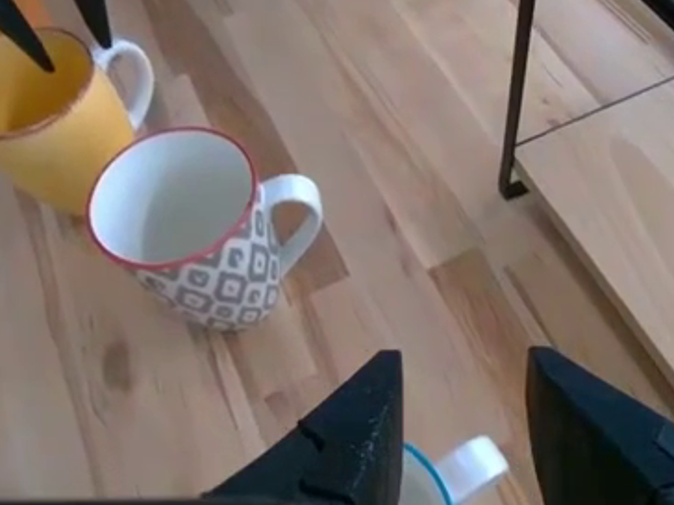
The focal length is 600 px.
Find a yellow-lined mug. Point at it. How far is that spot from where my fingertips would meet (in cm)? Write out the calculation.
Where the fingertips would meet: pixel (467, 373), depth ≈ 10.9 cm
Yellow-lined mug: pixel (47, 123), depth ≈ 32.3 cm
Ahead = object depth − fingertip depth = 32.3 − 10.9 = 21.4 cm
Right of the fingertips ≈ -20.7 cm
Down from the fingertips ≈ -9.9 cm
Total distance = √(ahead² + right² + down²) = √(21.4² + (-20.7)² + (-9.9)²) = 31.4 cm
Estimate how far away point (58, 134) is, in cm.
33.2
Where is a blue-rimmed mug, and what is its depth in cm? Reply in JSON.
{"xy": [445, 483], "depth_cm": 23.6}
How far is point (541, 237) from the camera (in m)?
0.394
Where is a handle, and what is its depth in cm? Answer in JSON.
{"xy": [289, 187], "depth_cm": 30.3}
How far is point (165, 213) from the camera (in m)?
0.325
